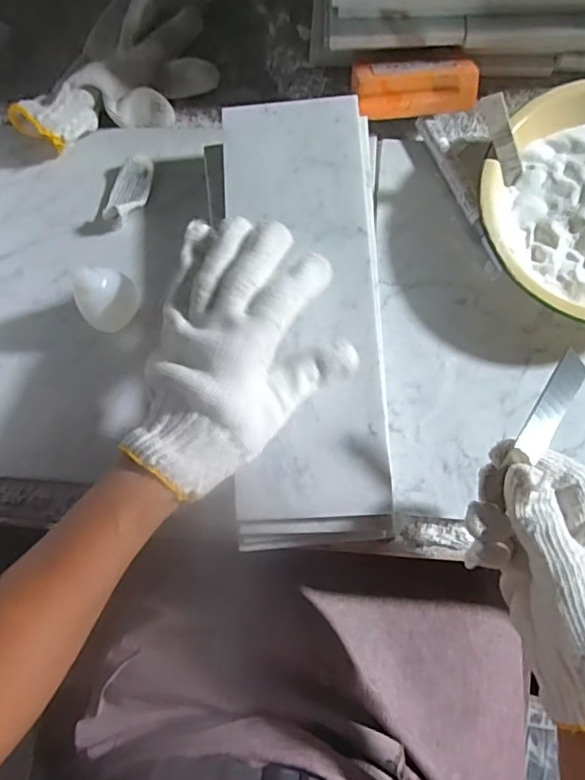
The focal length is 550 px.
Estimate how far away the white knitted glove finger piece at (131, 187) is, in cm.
45.5
